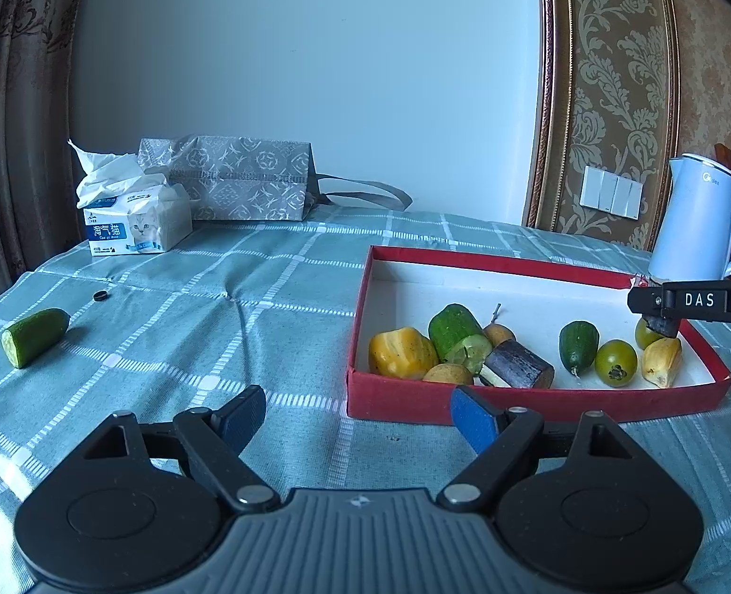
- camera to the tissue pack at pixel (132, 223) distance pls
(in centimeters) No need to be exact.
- The distance between the lens and the tissue pack at pixel (132, 223) is 36 centimeters.
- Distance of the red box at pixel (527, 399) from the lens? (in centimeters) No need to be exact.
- Relative to the camera, the red box at pixel (527, 399) sits at a depth of 17 centimeters.
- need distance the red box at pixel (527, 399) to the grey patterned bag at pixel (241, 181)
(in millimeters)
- From the red box at pixel (527, 399) to the grey patterned bag at pixel (241, 181) it is 473 millimeters.
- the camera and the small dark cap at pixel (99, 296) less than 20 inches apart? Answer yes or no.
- Yes
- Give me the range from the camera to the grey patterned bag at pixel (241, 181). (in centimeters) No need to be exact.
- The camera sees the grey patterned bag at pixel (241, 181) at a depth of 48 centimeters.
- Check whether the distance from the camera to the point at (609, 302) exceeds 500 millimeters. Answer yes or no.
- No
